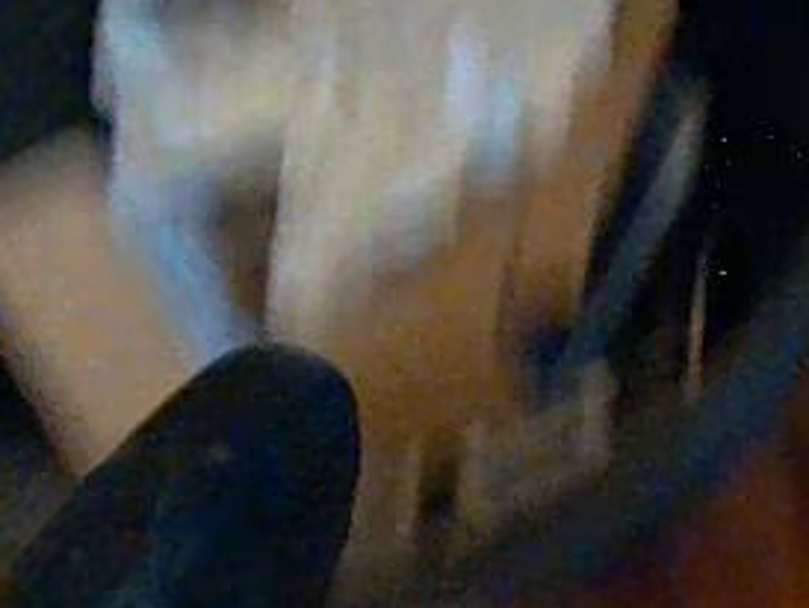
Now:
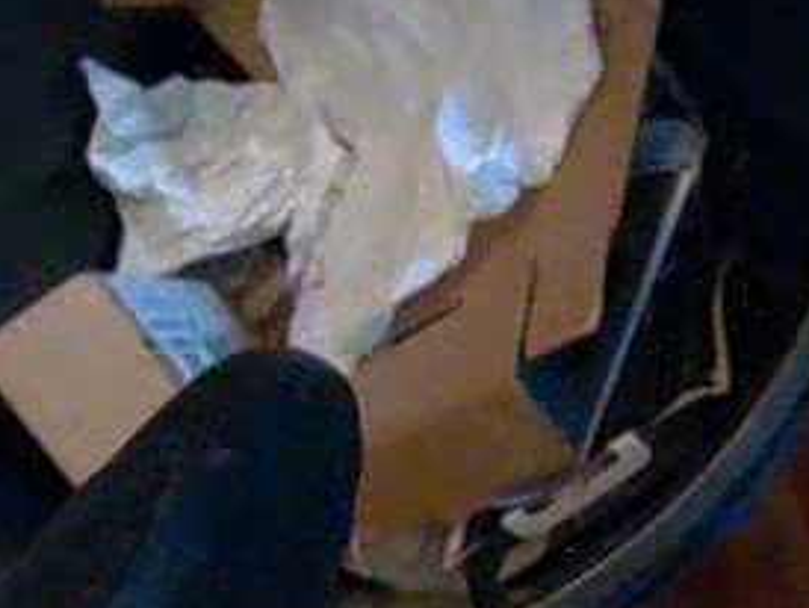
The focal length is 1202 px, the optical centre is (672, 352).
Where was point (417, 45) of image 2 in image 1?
out of view
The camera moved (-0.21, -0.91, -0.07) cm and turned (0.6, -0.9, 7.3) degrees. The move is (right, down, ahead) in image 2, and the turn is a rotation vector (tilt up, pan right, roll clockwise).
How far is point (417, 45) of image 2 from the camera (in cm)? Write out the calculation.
In image 1: out of view, so can't triangulate
Estimated depth ≈ 32.7 cm
